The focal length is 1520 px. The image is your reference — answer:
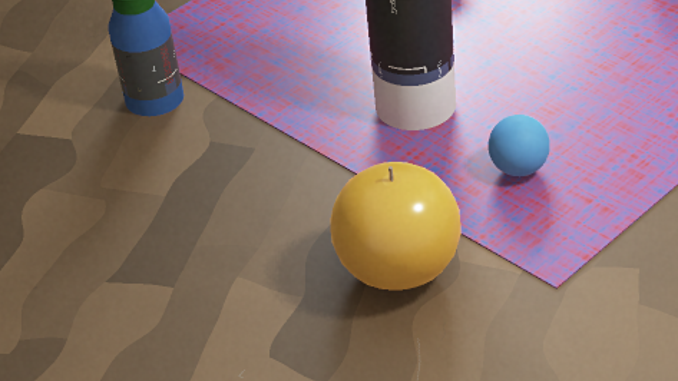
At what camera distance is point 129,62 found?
3.673 ft

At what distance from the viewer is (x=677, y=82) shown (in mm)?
1124

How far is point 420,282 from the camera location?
960mm

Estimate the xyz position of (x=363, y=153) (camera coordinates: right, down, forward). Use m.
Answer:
(0.017, -0.026, 1.092)

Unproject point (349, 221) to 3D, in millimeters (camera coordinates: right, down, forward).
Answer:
(6, 19, 947)

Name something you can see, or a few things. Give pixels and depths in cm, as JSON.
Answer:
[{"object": "ball", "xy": [519, 145], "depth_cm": 102.9}, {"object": "bottle", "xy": [144, 49], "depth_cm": 111.1}]

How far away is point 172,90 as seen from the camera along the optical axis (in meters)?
1.145

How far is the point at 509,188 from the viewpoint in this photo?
1050mm

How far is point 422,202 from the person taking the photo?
0.941 meters

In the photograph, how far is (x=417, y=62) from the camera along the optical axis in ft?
3.505

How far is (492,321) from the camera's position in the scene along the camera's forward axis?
37.65 inches

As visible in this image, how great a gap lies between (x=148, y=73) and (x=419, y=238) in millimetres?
290
